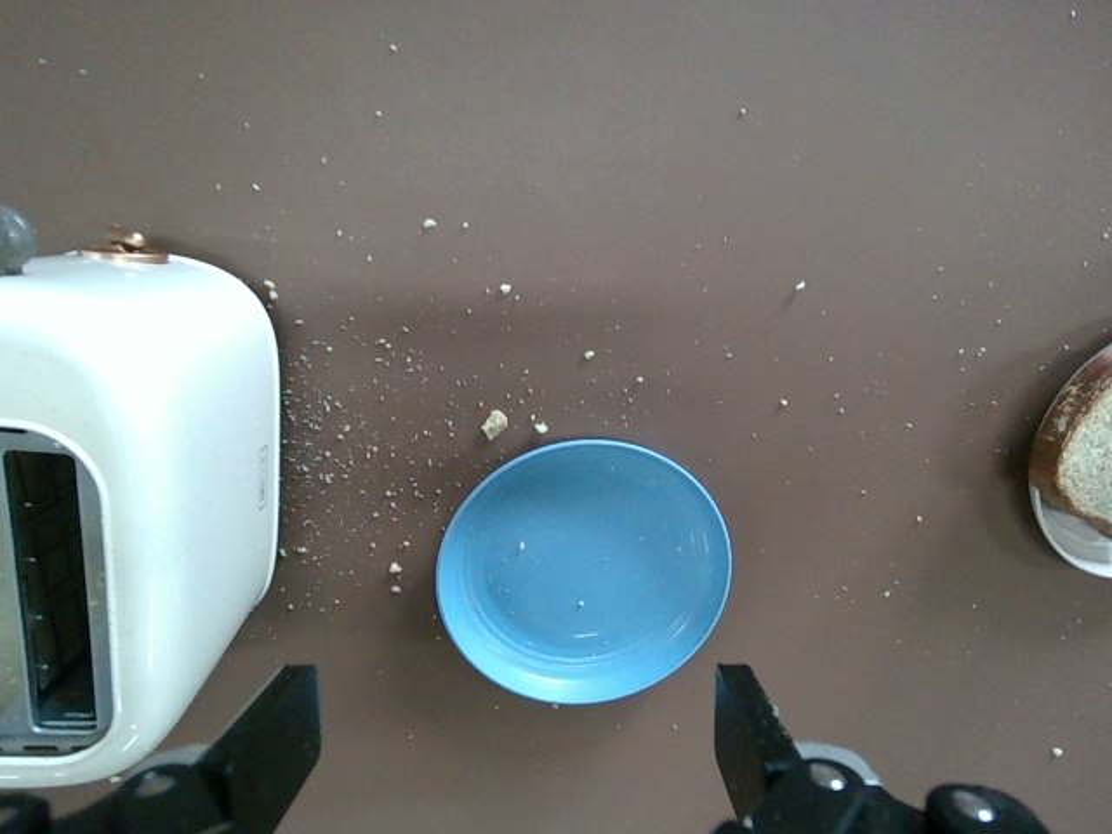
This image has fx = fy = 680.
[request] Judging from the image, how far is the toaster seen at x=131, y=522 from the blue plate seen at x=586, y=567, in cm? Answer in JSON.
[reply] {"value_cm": 28.1}
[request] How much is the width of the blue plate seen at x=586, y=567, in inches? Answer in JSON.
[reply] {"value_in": 7.8}
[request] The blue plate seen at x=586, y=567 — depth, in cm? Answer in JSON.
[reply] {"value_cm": 46.5}
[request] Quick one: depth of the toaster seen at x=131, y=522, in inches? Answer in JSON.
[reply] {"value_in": 10.4}
